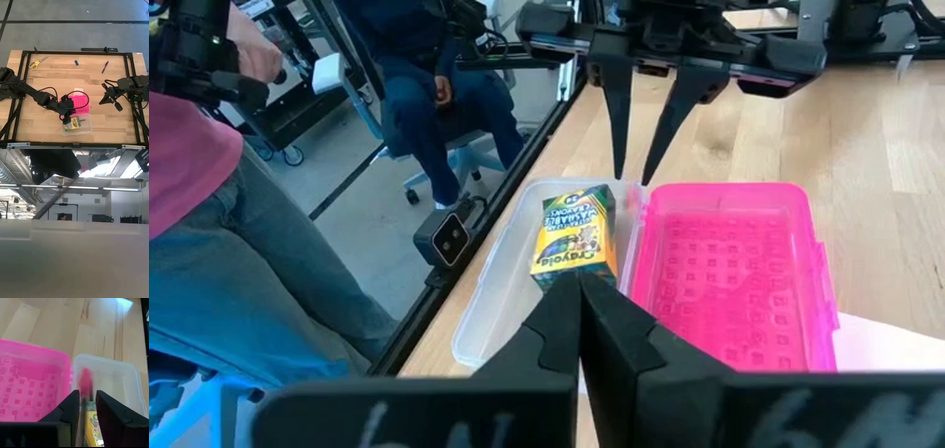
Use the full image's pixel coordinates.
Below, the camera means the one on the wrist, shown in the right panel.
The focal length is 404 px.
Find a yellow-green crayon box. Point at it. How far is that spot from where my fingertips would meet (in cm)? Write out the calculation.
Where the fingertips would meet: pixel (582, 292), depth ~ 10.9 cm
Yellow-green crayon box: pixel (576, 234), depth ~ 36.6 cm
Ahead = object depth - fingertip depth = 36.6 - 10.9 = 25.7 cm
Right of the fingertips ~ 1.9 cm
Down from the fingertips ~ -0.9 cm
Total distance = sqrt(ahead**2 + right**2 + down**2) = sqrt(25.7**2 + 1.9**2 + (-0.9)**2) = 25.8 cm
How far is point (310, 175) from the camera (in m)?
2.32
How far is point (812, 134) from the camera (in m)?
0.45
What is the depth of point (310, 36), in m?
2.58
